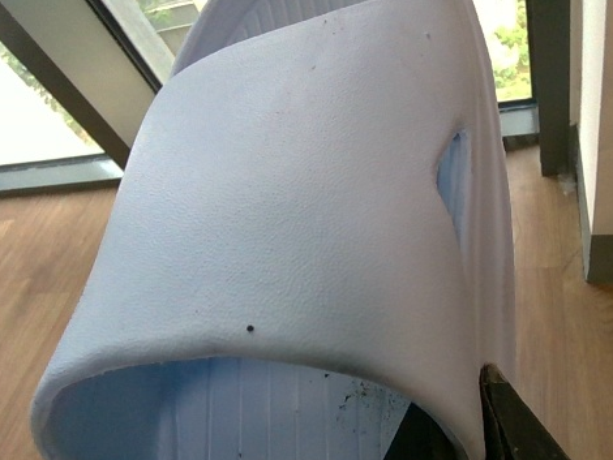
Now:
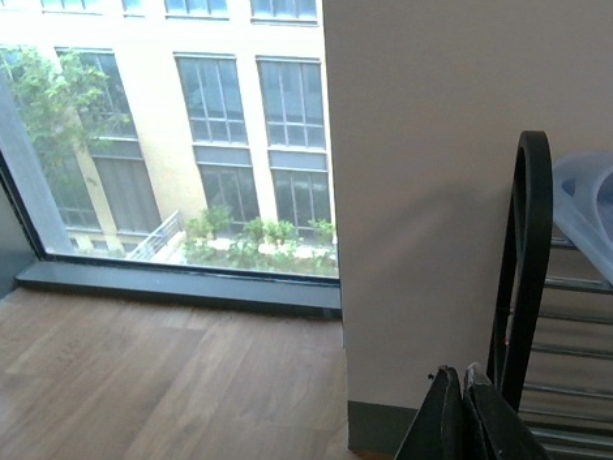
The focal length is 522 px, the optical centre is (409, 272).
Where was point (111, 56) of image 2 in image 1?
out of view
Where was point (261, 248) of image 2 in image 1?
hidden
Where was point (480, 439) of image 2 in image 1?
on the gripper
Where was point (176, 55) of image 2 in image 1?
out of view
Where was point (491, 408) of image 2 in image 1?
on the gripper
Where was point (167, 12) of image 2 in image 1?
out of view
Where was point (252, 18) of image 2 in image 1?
out of view
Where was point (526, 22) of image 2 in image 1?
out of view
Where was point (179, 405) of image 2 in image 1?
hidden
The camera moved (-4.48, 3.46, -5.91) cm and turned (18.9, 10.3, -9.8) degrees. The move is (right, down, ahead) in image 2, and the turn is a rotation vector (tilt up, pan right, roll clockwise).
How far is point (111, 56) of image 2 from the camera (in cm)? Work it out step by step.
Match in image 1: out of view, so can't triangulate
Depth by eye ≈ 91.7 cm
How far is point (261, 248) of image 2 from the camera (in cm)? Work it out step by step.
Match in image 1: hidden, so can't triangulate
Depth by eye ≈ 114.7 cm
